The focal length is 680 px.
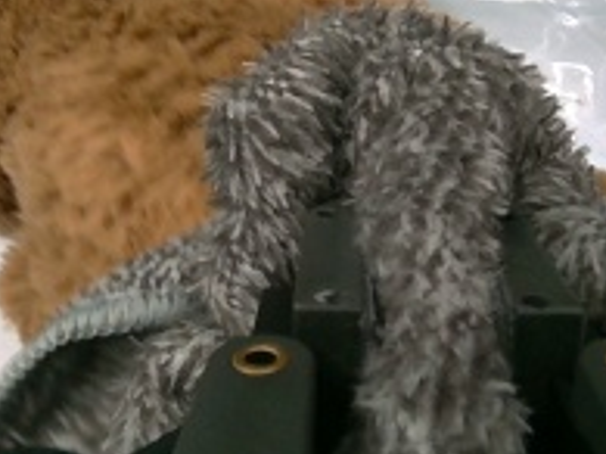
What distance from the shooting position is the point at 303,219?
9.2 cm

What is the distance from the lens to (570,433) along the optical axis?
6.7cm

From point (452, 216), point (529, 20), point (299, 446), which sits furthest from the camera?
point (529, 20)

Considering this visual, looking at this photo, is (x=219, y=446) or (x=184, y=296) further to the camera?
(x=184, y=296)

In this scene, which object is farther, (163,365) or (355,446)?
(163,365)

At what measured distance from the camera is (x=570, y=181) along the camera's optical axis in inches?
3.80

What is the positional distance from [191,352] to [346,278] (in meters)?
0.025

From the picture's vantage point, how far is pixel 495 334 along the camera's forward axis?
7.0 centimetres

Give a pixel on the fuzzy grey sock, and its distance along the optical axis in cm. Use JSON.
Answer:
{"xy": [430, 141], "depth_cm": 8.7}

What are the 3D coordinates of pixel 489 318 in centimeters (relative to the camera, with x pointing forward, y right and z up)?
(7.1, 2.0, -1.0)

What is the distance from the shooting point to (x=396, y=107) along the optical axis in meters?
0.094

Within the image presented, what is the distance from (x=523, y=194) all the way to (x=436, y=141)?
1.8cm

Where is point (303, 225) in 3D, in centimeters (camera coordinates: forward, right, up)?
(9.1, 0.0, 0.0)

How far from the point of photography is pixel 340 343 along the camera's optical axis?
7.2 centimetres

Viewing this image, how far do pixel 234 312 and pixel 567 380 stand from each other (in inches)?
1.65

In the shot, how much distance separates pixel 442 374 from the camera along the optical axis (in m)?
0.066

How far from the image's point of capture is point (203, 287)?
0.092 m
